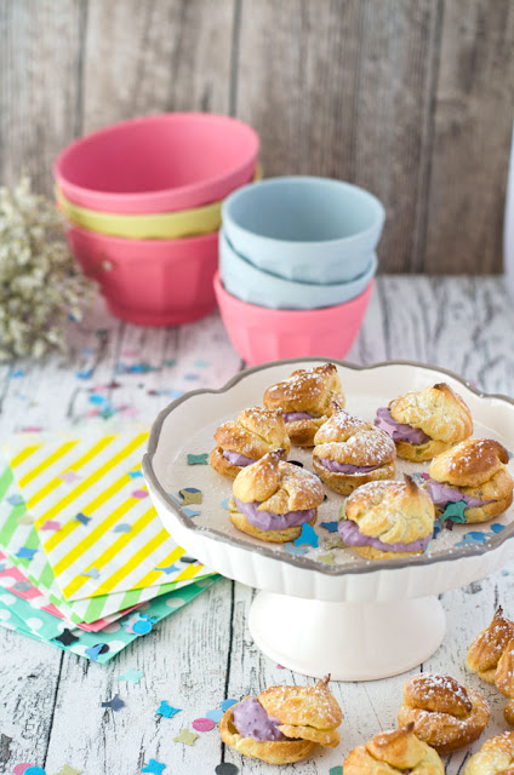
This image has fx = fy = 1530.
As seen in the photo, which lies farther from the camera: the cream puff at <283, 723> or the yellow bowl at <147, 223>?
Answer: The yellow bowl
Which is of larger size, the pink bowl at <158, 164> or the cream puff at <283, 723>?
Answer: The pink bowl
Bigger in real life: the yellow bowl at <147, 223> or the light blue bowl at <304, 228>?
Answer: The yellow bowl
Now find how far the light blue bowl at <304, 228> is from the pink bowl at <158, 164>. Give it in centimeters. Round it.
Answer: Approximately 13 centimetres
